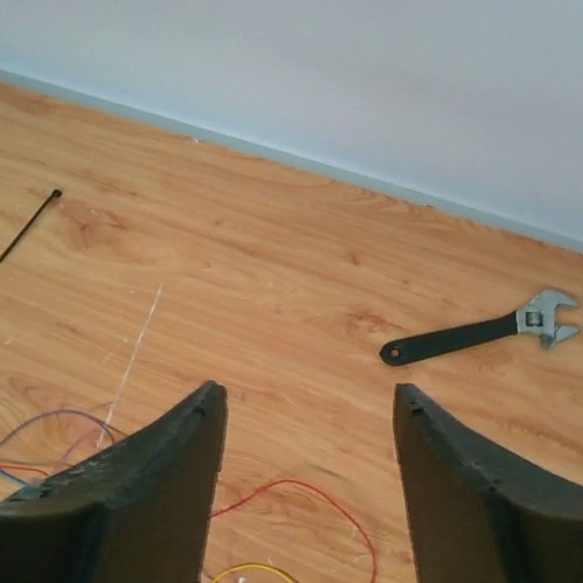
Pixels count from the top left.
Lateral shift needed to align the end effector with the wrench near (475,333), in cm? Return JSON. Count right as positive.
Answer:
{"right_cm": 15.8}
How far ahead of the fingertips, along the approach axis, is the wrench near (475,333), in cm? Return JSON.
Answer:
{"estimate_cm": 23.2}
